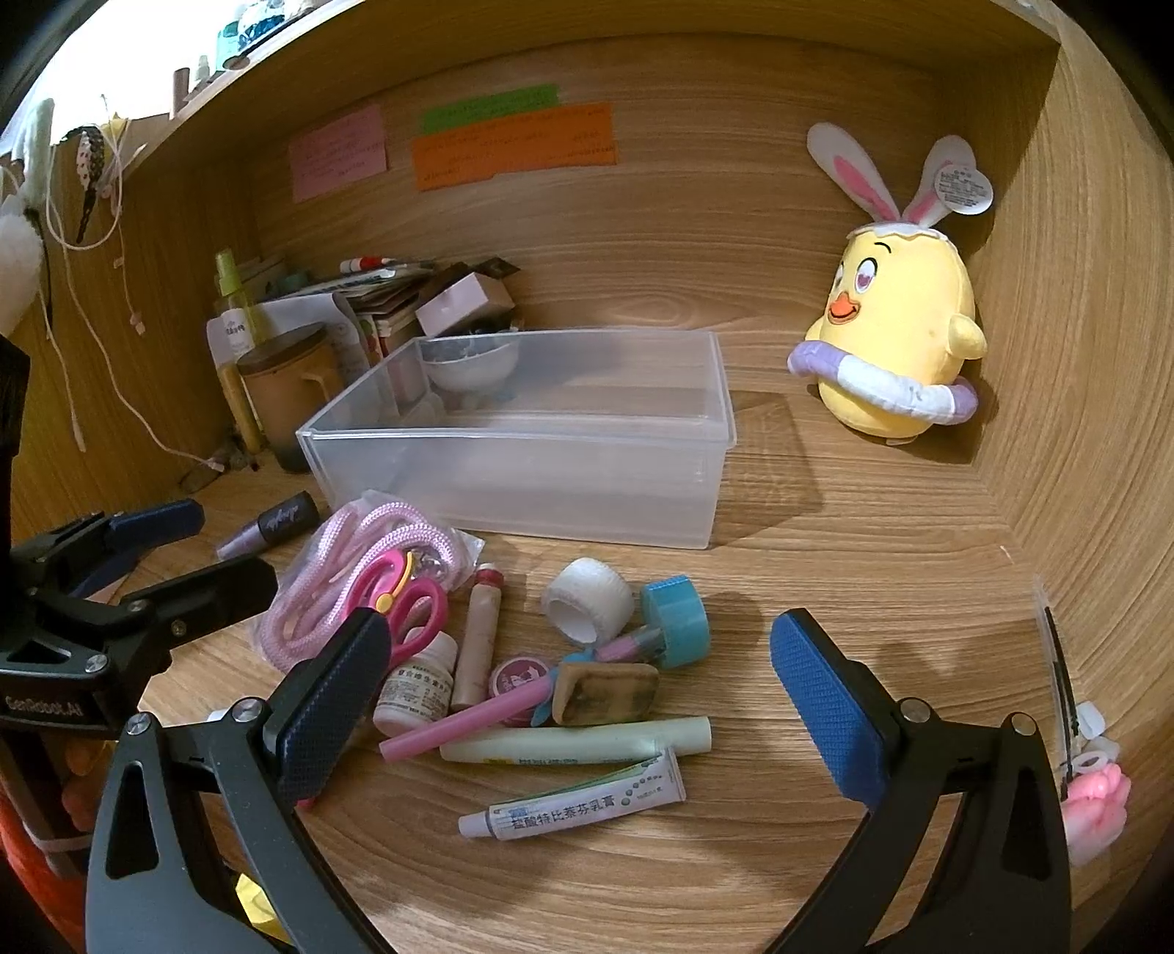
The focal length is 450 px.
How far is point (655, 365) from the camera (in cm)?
33.8
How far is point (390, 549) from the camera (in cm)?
22.2
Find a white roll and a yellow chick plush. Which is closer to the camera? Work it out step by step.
White roll: at (588, 601), depth ≈ 18.2 cm
Yellow chick plush: at (886, 349), depth ≈ 24.7 cm
Compare the depths: 18.2 < 24.7
Closer: white roll
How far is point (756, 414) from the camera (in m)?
0.360
